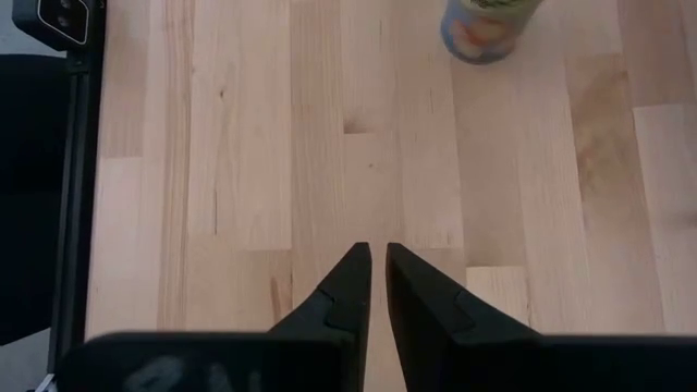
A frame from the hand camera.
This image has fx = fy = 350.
Along the gripper's pointing direction, how far is the fingertip plane from the can, in cm? Tell me briefly. The approach-axis offset between the TCP and the can is 18.0cm.
wrist view, how much up or down to line the jaws with the can, in cm? Tell me briefly. The gripper's vertical error to the can, expressed in its own frame, is 8.0cm up.
How far do the fingertips need to slide left or right to match up with the can, in cm? Tell me briefly. The off-center distance of the can from the gripper centerline is 8.6cm right.
